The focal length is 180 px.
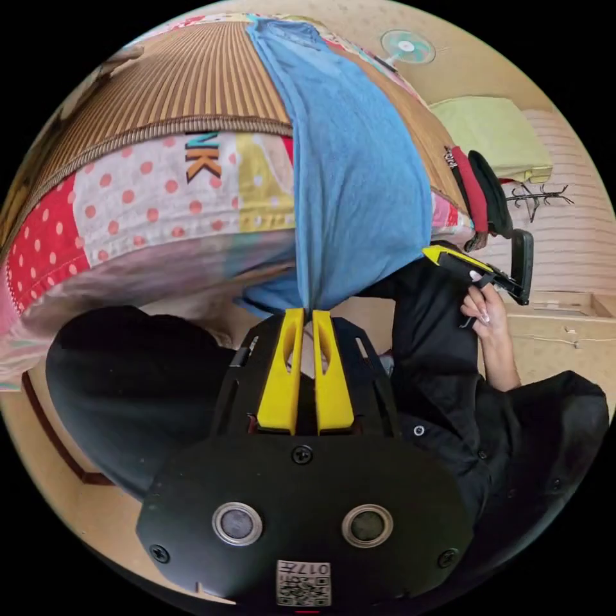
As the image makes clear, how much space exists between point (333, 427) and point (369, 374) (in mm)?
30

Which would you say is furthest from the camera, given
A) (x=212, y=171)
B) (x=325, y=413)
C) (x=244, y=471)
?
(x=212, y=171)

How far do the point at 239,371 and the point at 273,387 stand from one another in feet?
0.062

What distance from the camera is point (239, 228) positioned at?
0.148 metres

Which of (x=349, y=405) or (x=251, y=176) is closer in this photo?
(x=349, y=405)

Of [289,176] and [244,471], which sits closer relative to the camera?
[244,471]

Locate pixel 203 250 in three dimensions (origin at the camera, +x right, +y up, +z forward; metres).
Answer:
(-0.107, 0.063, 0.154)

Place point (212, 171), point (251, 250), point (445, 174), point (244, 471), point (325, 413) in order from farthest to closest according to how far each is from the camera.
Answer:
1. point (445, 174)
2. point (251, 250)
3. point (212, 171)
4. point (325, 413)
5. point (244, 471)

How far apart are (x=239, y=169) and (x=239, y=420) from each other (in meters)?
0.168

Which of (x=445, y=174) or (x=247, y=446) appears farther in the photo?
(x=445, y=174)

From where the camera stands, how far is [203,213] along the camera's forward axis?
0.389 ft

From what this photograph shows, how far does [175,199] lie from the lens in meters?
0.098

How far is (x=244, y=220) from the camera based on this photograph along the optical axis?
144mm

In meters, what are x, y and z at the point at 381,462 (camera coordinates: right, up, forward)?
(0.022, -0.046, 0.043)

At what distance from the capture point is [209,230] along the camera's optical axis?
0.439 ft

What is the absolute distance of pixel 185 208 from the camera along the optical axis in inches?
4.21

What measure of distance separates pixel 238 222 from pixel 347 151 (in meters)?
0.140

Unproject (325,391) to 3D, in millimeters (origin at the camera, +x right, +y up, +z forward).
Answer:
(6, -32, 72)

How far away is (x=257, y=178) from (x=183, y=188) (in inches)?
2.43

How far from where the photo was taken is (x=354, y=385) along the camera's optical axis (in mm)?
74

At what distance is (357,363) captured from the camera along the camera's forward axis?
85mm

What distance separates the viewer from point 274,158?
4.82 inches
